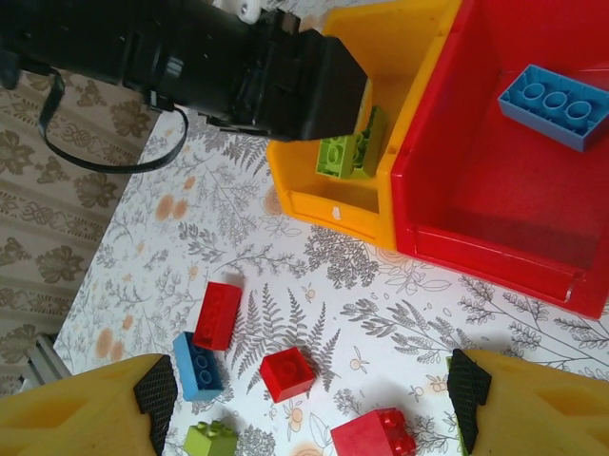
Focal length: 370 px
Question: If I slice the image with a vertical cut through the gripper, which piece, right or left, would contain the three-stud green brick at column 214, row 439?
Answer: Left.

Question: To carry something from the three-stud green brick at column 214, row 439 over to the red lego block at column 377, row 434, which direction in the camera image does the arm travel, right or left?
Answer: Right.

